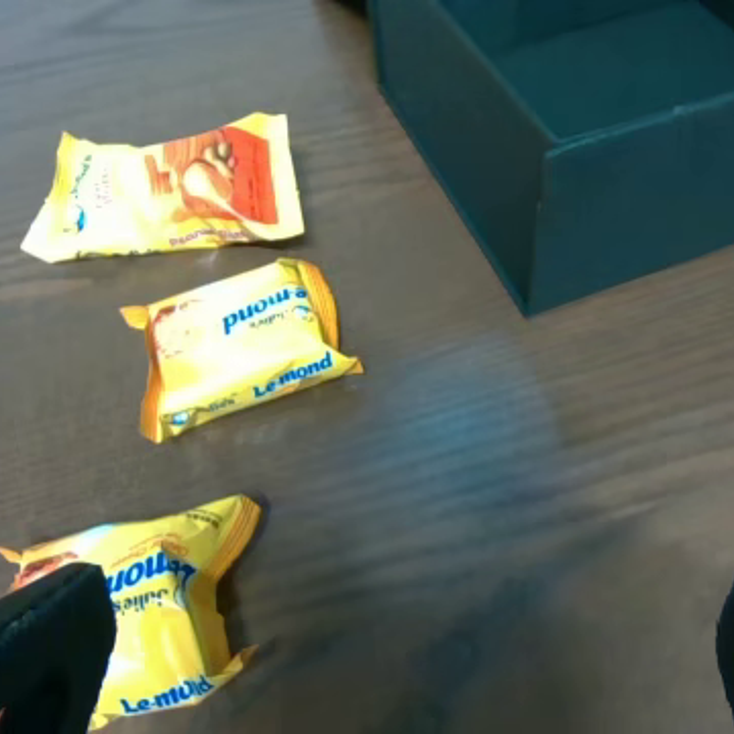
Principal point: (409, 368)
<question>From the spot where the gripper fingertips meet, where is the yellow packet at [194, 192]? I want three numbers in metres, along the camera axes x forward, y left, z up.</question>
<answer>(0.185, 0.091, 0.108)</answer>
